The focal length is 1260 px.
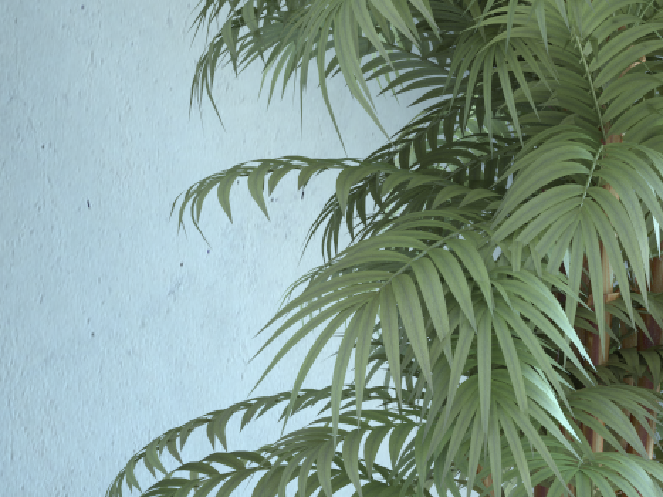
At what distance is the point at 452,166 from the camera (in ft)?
5.68

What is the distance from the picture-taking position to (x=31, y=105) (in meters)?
2.10

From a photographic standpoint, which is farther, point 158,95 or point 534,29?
point 158,95

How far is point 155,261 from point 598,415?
4.14ft

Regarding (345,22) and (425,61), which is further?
(425,61)

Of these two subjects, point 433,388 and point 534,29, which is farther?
point 534,29

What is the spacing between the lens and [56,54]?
83.7 inches

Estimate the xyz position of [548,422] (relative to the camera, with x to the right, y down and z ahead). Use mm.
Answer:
(162, 130, 949)

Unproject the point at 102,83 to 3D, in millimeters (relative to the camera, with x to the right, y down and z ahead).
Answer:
(-398, -288, 2179)

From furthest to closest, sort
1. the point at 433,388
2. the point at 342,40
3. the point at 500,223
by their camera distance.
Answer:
the point at 500,223, the point at 433,388, the point at 342,40

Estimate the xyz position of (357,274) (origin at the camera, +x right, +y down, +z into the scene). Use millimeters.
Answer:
(20, 21, 1015)

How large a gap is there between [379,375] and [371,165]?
1.35m

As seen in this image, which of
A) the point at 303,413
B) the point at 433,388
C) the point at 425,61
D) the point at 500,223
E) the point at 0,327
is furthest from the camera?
the point at 303,413

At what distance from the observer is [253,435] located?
2359 millimetres

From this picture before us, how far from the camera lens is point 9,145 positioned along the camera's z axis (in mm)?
2071

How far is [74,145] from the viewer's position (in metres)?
2.14

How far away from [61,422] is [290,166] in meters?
1.10

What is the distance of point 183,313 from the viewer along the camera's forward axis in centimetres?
227

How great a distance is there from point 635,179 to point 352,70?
0.29m

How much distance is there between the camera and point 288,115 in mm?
2423

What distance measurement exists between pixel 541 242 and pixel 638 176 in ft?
0.37

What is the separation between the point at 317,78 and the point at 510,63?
4.35 ft

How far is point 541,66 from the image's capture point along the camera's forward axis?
1.22 metres
